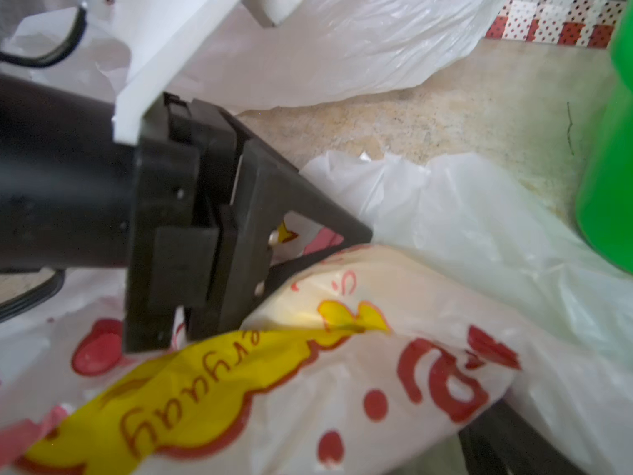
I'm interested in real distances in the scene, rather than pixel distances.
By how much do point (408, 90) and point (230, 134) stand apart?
0.726 feet

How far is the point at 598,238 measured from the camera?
0.146 meters

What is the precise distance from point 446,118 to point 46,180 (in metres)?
0.252

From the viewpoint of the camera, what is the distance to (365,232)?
0.134 meters

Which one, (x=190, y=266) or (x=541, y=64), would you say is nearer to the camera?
(x=190, y=266)

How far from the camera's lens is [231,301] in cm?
9.9

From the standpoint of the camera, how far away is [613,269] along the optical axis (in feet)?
0.454

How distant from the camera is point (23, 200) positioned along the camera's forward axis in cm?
7.7

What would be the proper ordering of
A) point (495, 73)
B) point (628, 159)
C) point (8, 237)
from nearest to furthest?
point (8, 237) → point (628, 159) → point (495, 73)

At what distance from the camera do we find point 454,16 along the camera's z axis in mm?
172

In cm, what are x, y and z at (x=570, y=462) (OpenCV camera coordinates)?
(5.4, 4.5, 5.6)

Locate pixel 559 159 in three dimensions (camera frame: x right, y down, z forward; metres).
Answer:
(0.179, -0.054, 0.195)

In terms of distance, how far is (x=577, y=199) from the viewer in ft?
0.541

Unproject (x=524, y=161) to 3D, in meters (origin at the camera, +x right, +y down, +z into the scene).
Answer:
(0.154, -0.053, 0.198)

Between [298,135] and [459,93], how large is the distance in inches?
6.02

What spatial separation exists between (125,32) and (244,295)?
8.1 centimetres

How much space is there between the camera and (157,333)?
9.0cm

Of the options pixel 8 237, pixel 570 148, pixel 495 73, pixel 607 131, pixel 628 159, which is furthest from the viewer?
pixel 495 73

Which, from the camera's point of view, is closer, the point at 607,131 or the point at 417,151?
the point at 607,131

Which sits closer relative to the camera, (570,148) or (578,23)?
(570,148)

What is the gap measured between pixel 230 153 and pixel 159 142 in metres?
0.027

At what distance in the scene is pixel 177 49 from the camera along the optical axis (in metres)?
0.076
